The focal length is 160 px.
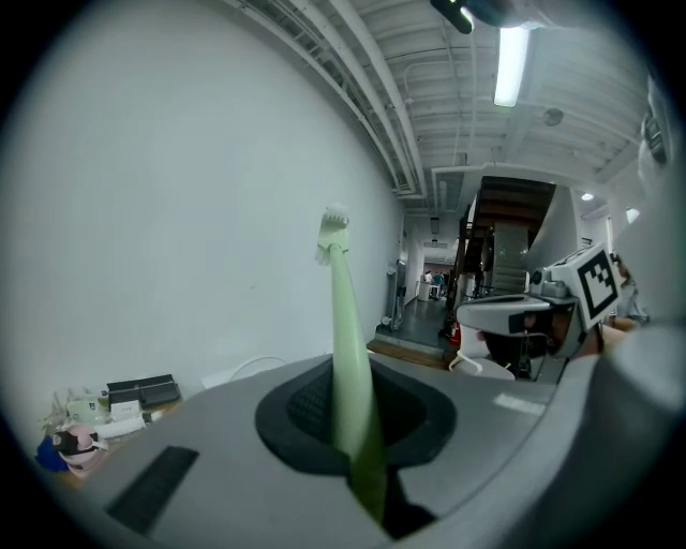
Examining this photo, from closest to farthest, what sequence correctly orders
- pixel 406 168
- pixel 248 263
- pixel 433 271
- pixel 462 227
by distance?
1. pixel 248 263
2. pixel 406 168
3. pixel 462 227
4. pixel 433 271

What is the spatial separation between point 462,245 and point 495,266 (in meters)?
1.949

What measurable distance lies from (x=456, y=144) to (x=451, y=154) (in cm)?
25.7

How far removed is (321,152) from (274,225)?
2.238 feet

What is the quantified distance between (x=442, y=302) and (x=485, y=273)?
2540 mm

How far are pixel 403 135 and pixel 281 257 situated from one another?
67.84 inches

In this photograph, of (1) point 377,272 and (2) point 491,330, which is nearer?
(2) point 491,330

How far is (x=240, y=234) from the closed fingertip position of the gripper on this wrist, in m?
0.757

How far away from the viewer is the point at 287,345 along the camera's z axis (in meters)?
0.939

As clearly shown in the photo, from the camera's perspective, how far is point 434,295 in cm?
451.0

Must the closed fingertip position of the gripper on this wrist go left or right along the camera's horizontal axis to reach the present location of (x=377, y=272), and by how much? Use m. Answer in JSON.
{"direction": "right", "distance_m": 0.437}

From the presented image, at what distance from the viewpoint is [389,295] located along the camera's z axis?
2642 mm

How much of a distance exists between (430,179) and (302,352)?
2.873 m

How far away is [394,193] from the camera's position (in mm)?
2580

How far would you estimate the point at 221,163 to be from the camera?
0.510m

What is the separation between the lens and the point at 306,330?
3.528 feet

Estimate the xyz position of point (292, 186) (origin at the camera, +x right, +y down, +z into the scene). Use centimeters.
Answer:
(-30.8, -51.4, 85.3)

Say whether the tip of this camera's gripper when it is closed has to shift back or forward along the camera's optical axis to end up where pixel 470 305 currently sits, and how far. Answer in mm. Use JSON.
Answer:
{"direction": "forward", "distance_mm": 53}

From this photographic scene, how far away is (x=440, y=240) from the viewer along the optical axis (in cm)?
421.8

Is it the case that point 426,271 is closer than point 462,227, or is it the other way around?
point 462,227

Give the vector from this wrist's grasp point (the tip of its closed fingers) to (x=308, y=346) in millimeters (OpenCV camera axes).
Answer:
(-274, 478, 994)

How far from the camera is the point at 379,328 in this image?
2.511m

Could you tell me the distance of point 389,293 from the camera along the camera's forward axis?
8.671 ft

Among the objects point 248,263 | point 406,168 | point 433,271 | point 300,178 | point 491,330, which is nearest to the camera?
point 491,330

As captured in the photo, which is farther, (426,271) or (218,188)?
(426,271)

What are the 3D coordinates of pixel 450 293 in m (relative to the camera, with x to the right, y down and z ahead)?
(2.830, 0.517, 3.873)

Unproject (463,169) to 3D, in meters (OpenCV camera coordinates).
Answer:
(1.516, -1.332, 1.583)
